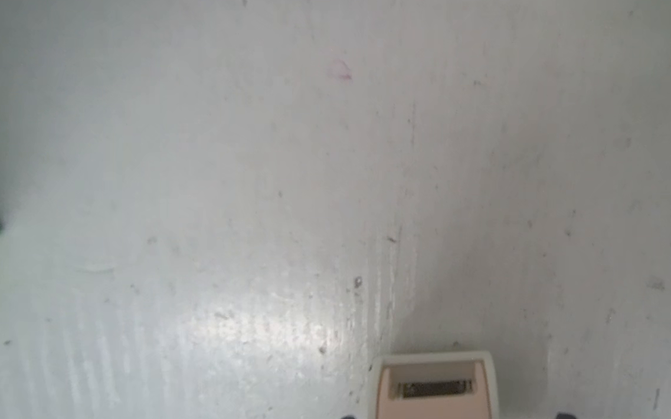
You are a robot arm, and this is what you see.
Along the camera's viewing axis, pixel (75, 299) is 0.113m out.
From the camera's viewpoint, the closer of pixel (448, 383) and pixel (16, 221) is pixel (448, 383).
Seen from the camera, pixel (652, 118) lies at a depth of 0.074m.
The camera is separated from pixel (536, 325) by 0.090m.
